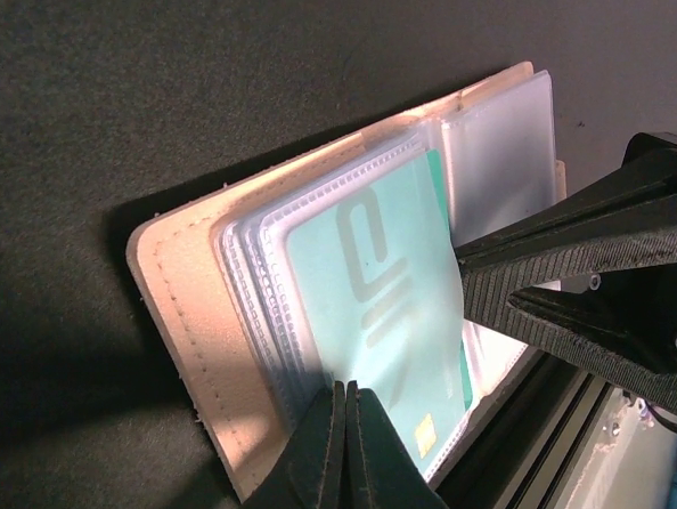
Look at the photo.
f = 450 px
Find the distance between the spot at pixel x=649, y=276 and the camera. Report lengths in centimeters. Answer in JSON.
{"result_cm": 13.1}
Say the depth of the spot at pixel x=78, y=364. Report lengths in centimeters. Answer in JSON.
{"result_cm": 6.9}
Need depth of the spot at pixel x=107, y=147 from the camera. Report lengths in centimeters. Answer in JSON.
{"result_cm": 6.9}
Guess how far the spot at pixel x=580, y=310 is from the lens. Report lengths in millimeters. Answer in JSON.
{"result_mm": 133}
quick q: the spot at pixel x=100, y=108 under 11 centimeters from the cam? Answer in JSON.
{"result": true}
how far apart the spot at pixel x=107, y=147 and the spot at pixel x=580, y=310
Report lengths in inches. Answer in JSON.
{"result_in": 5.1}
